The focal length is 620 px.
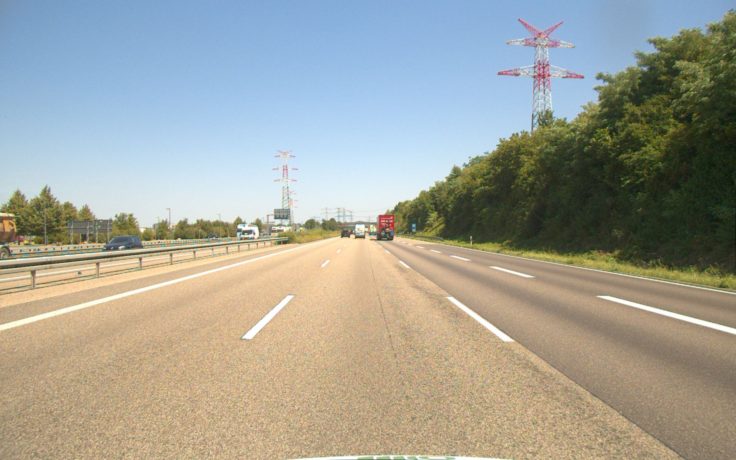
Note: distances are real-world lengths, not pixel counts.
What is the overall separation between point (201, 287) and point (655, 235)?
21801mm

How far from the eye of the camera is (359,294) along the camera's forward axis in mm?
15374

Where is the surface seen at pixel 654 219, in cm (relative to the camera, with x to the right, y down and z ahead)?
(1378, -32, 3039)

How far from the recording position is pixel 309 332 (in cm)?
962

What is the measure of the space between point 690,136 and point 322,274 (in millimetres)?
18375

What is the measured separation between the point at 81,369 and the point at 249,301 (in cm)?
667

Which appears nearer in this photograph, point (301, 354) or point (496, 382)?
point (496, 382)

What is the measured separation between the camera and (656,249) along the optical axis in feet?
93.9

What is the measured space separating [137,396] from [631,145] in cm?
3325

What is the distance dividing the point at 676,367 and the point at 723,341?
2.17 m

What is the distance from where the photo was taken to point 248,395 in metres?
5.85

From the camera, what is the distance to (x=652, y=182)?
32268 mm

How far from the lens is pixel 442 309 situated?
12574 mm

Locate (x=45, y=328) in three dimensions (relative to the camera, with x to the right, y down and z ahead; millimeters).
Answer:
(-5194, 1539, 9792)

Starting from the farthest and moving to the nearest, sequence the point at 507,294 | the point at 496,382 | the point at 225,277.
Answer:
the point at 225,277 > the point at 507,294 > the point at 496,382

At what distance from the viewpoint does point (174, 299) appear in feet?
46.1

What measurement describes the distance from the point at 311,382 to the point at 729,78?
23.0 m

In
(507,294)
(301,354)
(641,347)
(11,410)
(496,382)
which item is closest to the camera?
(11,410)

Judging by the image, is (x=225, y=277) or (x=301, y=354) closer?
(x=301, y=354)

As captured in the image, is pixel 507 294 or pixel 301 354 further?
pixel 507 294

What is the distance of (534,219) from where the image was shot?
4976 centimetres

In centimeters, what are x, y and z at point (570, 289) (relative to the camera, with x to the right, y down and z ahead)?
(536, 164, 1686)

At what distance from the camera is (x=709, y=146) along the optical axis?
2647 centimetres
